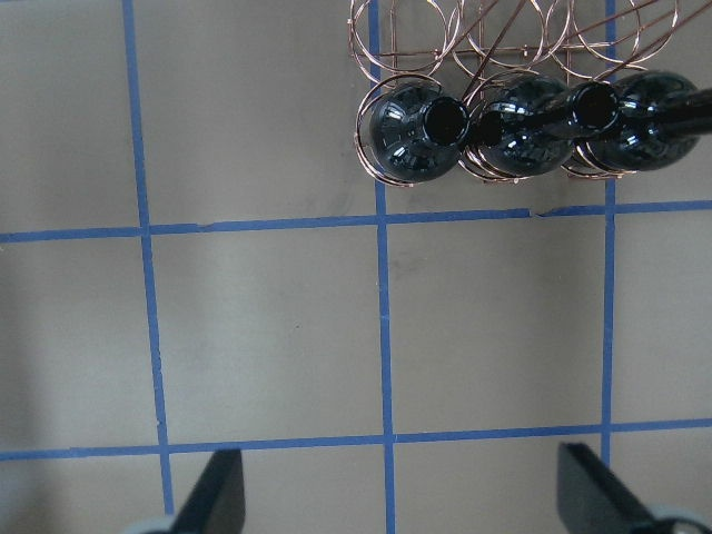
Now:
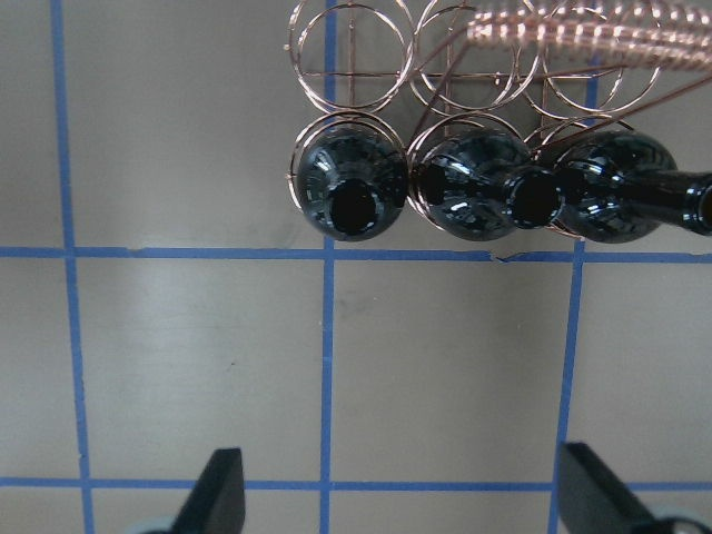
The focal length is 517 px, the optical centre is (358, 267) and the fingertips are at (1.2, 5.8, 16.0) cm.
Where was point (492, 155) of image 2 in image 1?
[540, 93]
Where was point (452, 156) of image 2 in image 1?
[503, 102]
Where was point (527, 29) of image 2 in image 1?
out of view
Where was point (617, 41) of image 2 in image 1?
out of view
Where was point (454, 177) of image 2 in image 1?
[509, 118]
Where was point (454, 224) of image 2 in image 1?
[510, 159]
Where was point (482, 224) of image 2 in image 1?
[533, 158]
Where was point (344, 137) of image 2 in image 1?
[407, 88]
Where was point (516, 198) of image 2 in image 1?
[579, 107]
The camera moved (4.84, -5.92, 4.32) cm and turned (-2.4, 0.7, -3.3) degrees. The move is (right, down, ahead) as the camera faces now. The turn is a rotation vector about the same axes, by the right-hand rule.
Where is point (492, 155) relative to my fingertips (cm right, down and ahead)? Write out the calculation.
Match in image 1: (540, 93)
Lens distortion: small
Without the rotation = (540, 93) rotated by (2.4, -0.7, 3.3) degrees = (546, 80)
Disparity in y = 80 - 155 = -75 px
Pixels from centre = 80 - 267 = -187 px
Depth = (focal length * move down - pixels from centre * move ahead) / disparity = (517 * (-5.92) - (-187) * 4.32) / (-75) = (-3060.64 - (-807.84)) / (-75) = -2252.8 / (-75) = 30.0 cm
Right of the camera = (x - centre x) * depth / focal length = (492 - 358) * 30.0 / 517 = 7.8 cm
Down from the camera = (y - centre y) * depth / focal length = (155 - 267) * 30.0 / 517 = -6.5 cm
From the fingertips = (right, down, depth) - fingertips = (7.8, -6.5, 30.0) - (1.2, 5.8, 16.0) = (6.6, -12.3, 14.0) cm
Between the fingers? no
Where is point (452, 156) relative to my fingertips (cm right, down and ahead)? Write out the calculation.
Match in image 1: (503, 102)
Lens distortion: small
Without the rotation = (503, 102) rotated by (2.4, -0.7, 3.3) degrees = (508, 87)
Disparity in y = 87 - 156 = -69 px
Pixels from centre = 87 - 267 = -180 px
Depth = (focal length * move down - pixels from centre * move ahead) / disparity = (517 * (-5.92) - (-180) * 4.32) / (-69) = (-3060.64 - (-777.6)) / (-69) = -2283.04 / (-69) = 33.1 cm
Right of the camera = (x - centre x) * depth / focal length = (452 - 358) * 33.1 / 517 = 6.0 cm
Down from the camera = (y - centre y) * depth / focal length = (156 - 267) * 33.1 / 517 = -7.1 cm
From the fingertips = (right, down, depth) - fingertips = (6.0, -7.1, 33.1) - (1.2, 5.8, 16.0) = (4.8, -12.9, 17.1) cm
Between the fingers? no
